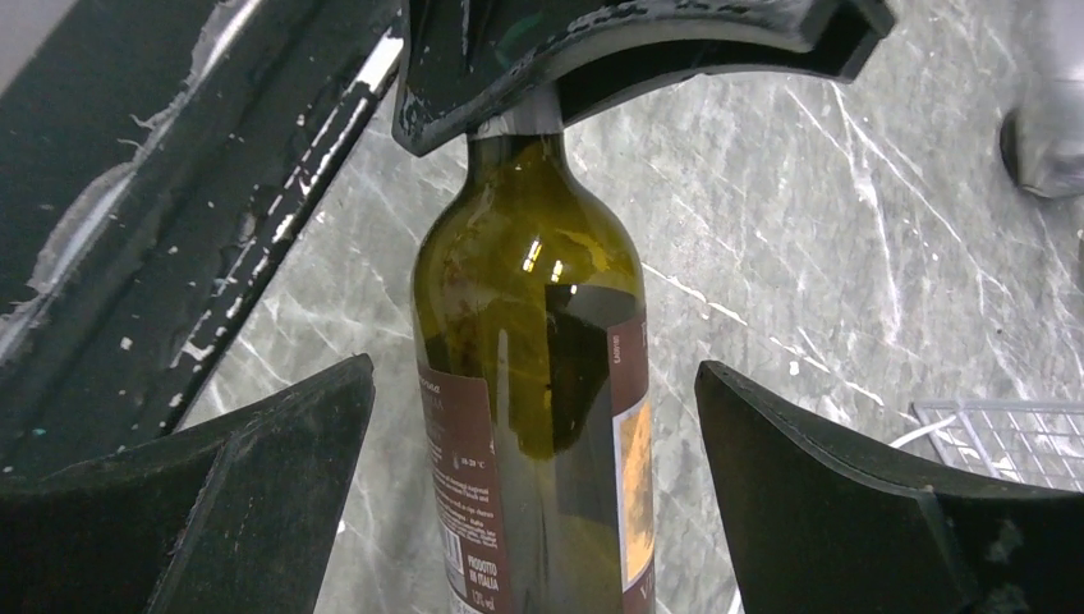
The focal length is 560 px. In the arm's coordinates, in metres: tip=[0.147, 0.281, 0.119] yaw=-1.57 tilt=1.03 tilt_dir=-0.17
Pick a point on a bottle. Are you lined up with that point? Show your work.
Bottle: pixel (528, 275)
Spot straight below the gripper: (529, 374)
Gap right in the picture ≈ -0.001 m
Gap up in the picture ≈ 0.026 m
Picture right, in the arm's axes = (cos(yaw), sin(yaw)) = (cos(-1.57), sin(-1.57)) = (0.001, -1.000)
Picture up, in the arm's axes = (-sin(yaw), cos(yaw)) = (1.000, 0.001)
Move = gap right × picture right + gap up × picture up = -0.001 × (0.001, -1.000) + 0.026 × (1.000, 0.001) = (0.026, 0.001) m
New position = tip + move = (0.147, 0.281) + (0.026, 0.001) = (0.173, 0.282) m
Length of the move = √(0.026² + 0.001²) = 0.026 m
Lined up (within 0.02 m)? 0.026 ≥ 0.02, so no
